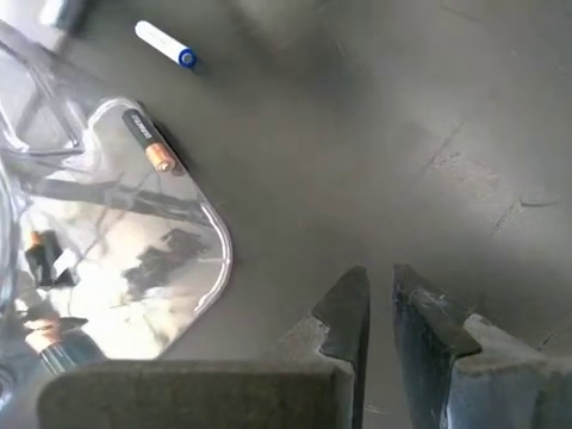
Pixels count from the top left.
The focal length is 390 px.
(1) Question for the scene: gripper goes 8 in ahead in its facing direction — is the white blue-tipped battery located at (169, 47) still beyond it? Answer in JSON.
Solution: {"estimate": false}
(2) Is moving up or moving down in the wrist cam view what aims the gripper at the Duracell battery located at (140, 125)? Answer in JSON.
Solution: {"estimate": "up"}
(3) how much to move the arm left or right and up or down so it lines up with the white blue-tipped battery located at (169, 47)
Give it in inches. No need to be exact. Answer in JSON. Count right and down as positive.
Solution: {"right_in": -4, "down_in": -3}
